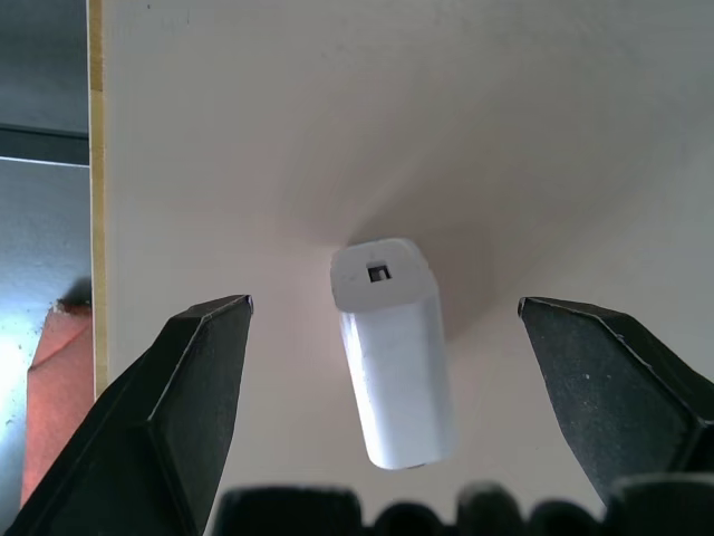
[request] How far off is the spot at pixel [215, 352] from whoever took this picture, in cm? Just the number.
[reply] 7.9
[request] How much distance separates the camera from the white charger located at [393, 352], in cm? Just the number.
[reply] 10.2
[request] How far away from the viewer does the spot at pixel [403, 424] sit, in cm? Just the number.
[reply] 10.9
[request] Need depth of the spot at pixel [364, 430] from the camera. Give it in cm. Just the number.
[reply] 11.5
